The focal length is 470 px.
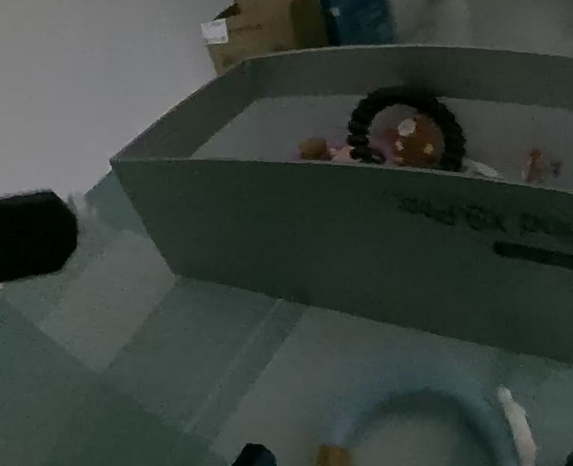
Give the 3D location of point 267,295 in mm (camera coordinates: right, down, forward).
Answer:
(-7, 24, 181)

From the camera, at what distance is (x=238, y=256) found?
17.3 cm

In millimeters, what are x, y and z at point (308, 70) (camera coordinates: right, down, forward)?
(7, -78, 219)

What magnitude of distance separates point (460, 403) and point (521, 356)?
2.6cm

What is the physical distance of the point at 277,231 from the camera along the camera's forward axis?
5.91 inches

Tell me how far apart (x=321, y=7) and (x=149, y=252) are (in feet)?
3.761

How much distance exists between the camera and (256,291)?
0.184 m

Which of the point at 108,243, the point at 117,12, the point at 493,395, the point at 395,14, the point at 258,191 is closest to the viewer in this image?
the point at 493,395

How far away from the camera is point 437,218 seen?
111mm

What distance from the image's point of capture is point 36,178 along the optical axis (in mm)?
944

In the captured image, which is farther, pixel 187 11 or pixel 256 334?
pixel 187 11

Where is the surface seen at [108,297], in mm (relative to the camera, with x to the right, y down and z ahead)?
(-89, 27, 217)

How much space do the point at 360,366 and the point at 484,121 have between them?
11.6 cm

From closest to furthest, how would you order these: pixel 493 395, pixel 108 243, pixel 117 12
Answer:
pixel 493 395 < pixel 108 243 < pixel 117 12

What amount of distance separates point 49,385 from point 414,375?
16.0 cm

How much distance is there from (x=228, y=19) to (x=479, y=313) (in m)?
1.107

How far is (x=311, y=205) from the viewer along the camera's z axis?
133 millimetres

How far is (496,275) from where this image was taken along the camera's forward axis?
112mm

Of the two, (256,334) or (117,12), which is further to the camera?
(117,12)

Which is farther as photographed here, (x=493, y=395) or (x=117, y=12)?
(x=117, y=12)

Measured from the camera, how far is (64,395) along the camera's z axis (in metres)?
0.179

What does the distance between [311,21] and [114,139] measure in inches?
21.39

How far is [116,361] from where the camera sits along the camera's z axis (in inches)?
7.19
